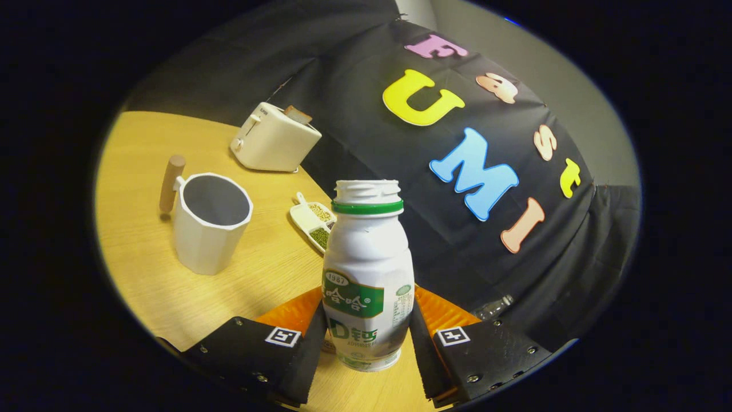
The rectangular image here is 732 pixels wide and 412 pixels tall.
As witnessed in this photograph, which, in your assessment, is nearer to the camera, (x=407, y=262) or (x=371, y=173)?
(x=407, y=262)

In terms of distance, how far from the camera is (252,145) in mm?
331

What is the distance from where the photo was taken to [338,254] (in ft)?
0.289

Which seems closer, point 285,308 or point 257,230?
point 285,308

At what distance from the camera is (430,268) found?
2.397ft

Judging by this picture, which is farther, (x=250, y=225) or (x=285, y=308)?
(x=250, y=225)

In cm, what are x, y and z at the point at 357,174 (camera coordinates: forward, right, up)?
(71.5, -5.2, 17.5)

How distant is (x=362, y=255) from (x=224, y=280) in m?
0.171

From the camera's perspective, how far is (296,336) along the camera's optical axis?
64mm

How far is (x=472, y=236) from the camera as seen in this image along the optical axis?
69.2cm

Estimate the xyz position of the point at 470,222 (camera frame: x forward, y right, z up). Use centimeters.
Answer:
(68.6, 40.8, -4.4)

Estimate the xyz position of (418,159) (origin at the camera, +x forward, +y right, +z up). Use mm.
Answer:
(679, 184, 239)

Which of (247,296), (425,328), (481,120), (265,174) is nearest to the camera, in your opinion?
(425,328)

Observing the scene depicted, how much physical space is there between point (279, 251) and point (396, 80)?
883mm

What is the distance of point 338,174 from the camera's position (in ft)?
2.373

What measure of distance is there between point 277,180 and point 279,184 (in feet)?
0.061

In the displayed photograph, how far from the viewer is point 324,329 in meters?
0.101

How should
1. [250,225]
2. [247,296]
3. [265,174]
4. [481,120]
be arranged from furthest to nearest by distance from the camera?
1. [481,120]
2. [265,174]
3. [250,225]
4. [247,296]

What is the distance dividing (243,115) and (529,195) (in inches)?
59.03

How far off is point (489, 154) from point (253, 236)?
0.848 m

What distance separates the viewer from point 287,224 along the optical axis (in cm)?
33.4

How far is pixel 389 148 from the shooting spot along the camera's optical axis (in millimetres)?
687

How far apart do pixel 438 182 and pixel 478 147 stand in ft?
0.842
